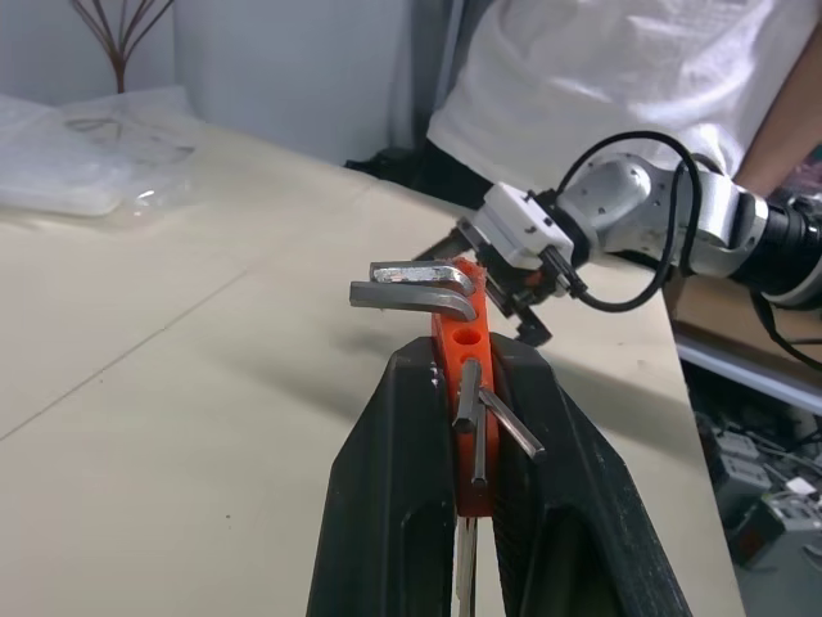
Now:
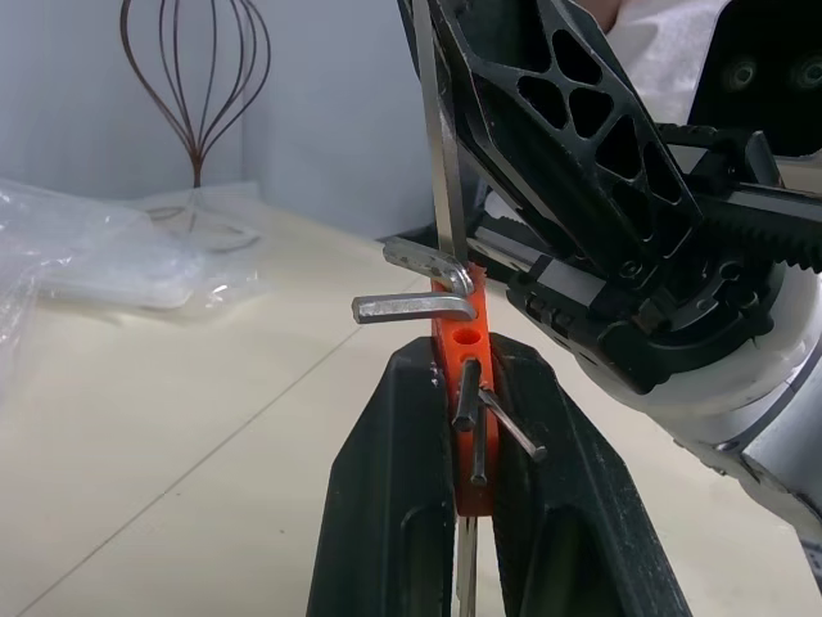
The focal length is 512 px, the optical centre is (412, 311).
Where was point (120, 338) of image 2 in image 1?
[37, 244]
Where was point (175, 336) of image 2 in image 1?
[99, 242]
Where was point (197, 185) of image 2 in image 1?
[120, 91]
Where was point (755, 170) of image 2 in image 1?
moved
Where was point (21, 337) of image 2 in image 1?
out of view
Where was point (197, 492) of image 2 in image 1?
[121, 384]
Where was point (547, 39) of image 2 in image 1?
moved
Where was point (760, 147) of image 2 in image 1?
moved
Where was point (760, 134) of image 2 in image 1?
moved
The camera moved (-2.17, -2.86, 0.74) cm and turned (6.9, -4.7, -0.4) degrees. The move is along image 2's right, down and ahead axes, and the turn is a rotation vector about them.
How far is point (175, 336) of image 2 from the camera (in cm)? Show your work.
Same point in image 1: (99, 242)
Lens distortion: small
Corrected for the turn = (99, 242) rotated by (-6.9, 4.7, 0.4) degrees = (157, 304)
Shift in y = 304 - 336 = -32 px
Pixels from centre = 304 - 311 = -7 px
Depth = (focal length · move down - pixels from centre · move ahead) / shift = (512 · (-2.86) - (-7) · 0.74) / (-32) = (-1464.32 - (-5.18)) / (-32) = -1459.14 / (-32) = 45.6 cm
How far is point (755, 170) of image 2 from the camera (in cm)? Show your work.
Same point in image 1: it moved, so can't triangulate
Estimated depth ≈ 10.0 cm
